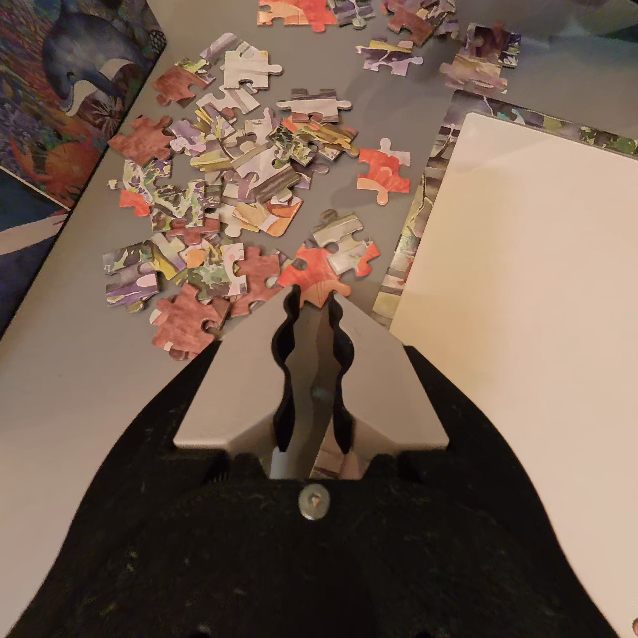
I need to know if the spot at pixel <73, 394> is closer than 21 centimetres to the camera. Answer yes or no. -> Yes.
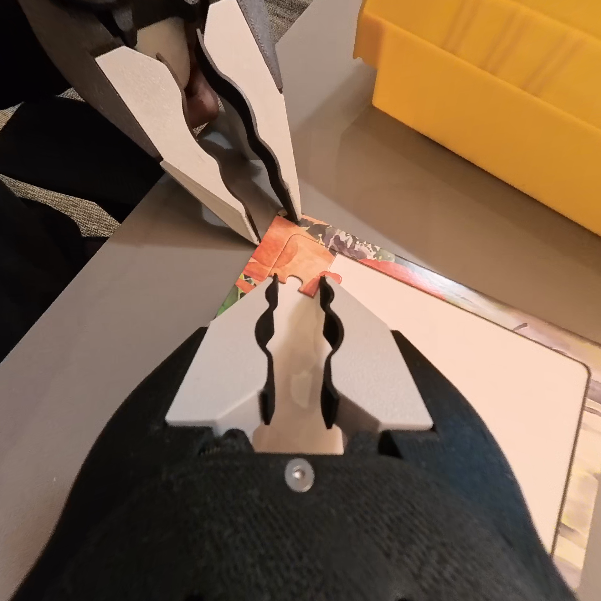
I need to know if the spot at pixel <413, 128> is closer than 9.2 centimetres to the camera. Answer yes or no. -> No.
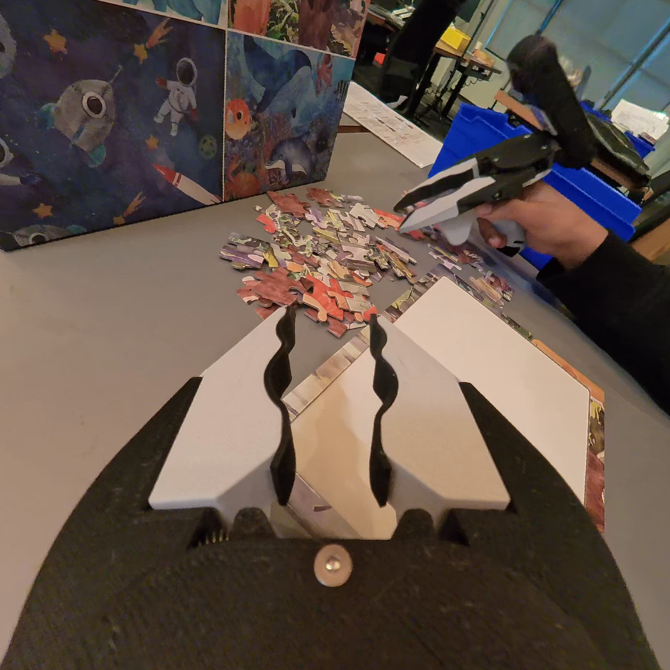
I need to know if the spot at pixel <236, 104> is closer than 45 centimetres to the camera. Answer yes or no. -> Yes.
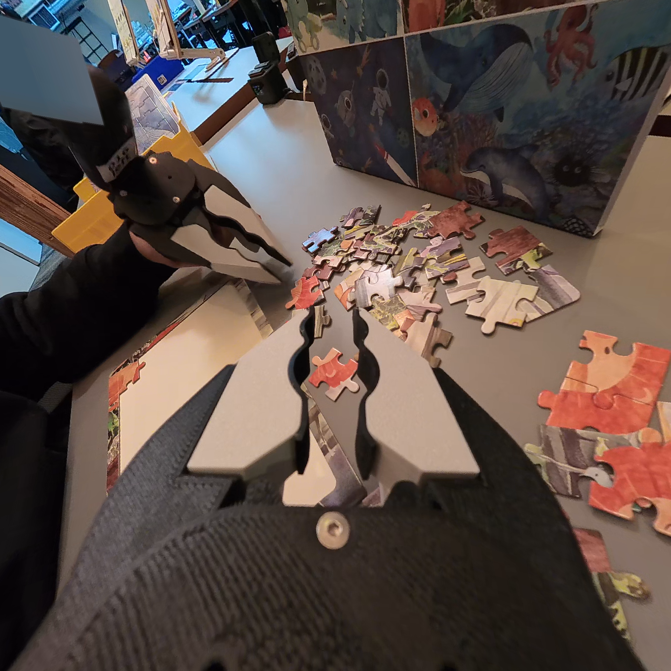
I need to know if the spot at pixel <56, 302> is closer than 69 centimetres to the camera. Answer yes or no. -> Yes.
